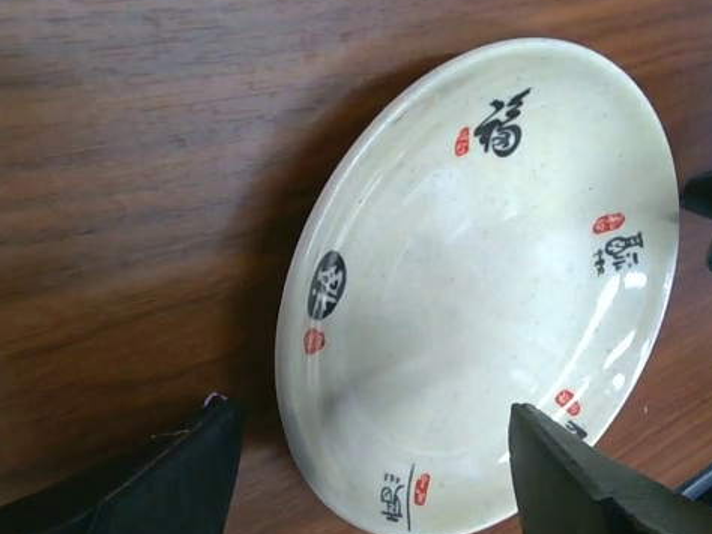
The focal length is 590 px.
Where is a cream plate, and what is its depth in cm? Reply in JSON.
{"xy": [484, 260], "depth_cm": 18.0}
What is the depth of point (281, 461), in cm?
16.5
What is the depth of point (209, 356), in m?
0.142
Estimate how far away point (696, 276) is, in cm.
25.9
